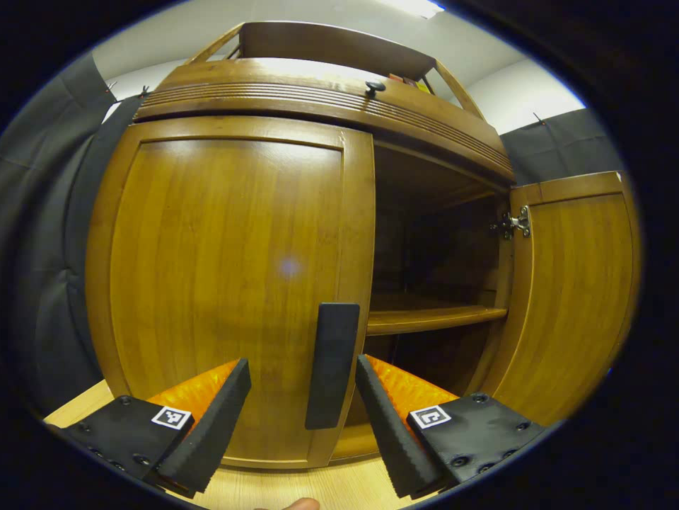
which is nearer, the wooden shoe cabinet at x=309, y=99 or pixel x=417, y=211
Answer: The wooden shoe cabinet at x=309, y=99
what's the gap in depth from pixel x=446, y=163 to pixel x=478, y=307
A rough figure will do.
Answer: ~3 in
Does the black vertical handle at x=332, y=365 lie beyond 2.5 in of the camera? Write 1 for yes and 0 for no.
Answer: 1
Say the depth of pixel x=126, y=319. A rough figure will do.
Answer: ~5 in
